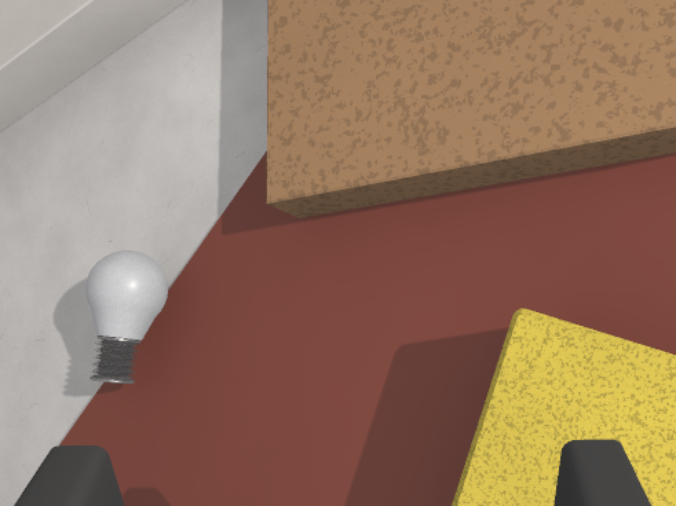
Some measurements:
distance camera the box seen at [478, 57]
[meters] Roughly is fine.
Roughly 0.23 m.
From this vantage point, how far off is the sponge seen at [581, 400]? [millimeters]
Roughly 180 mm.
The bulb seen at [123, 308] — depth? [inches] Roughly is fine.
Roughly 11 in.
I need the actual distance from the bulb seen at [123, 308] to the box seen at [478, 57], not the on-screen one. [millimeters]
Roughly 158 mm.
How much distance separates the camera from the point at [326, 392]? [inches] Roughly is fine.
Roughly 10 in.
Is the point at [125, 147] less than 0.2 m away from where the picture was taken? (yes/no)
No.
